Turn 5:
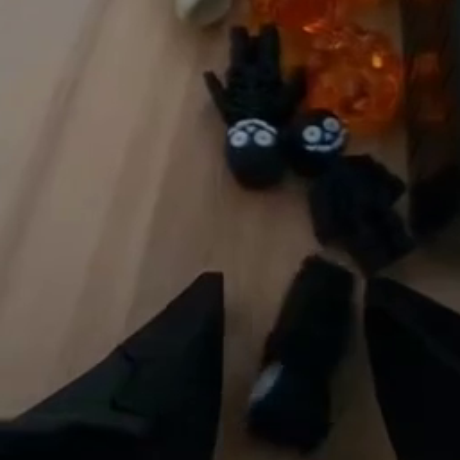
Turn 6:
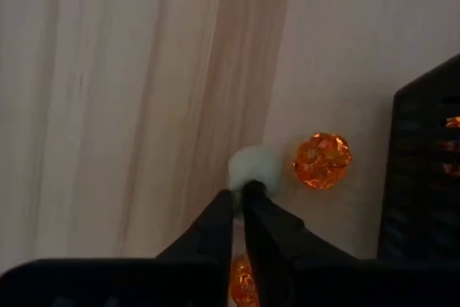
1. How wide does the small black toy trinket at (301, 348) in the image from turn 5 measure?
A grasp on the small black toy trinket at (301, 348) in the image from turn 5 requires a jaw opening of about 13mm.
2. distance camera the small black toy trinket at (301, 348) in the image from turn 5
Seen from the camera, the small black toy trinket at (301, 348) in the image from turn 5 lies at a depth of 101mm.
